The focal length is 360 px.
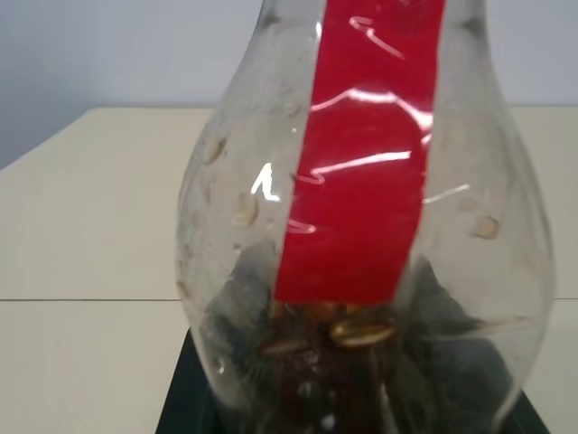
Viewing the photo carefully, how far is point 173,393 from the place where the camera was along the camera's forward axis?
62 millimetres

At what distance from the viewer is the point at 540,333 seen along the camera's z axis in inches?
6.68

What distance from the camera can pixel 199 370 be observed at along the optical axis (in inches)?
2.41

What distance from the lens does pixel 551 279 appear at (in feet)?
0.604

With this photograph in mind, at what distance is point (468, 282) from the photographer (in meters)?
0.153

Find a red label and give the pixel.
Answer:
(366, 208)

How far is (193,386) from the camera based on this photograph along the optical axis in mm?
61

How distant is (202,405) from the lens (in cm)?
5.8

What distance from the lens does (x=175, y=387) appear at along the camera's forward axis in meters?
0.063
